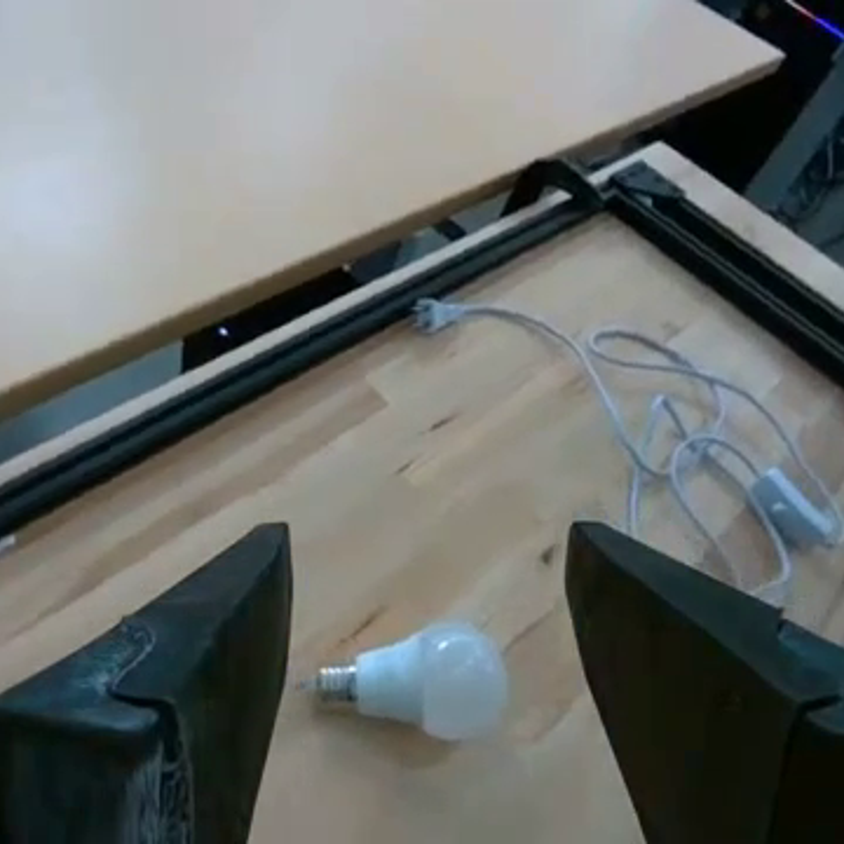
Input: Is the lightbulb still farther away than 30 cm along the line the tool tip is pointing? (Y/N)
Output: N
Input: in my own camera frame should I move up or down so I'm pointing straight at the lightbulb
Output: down
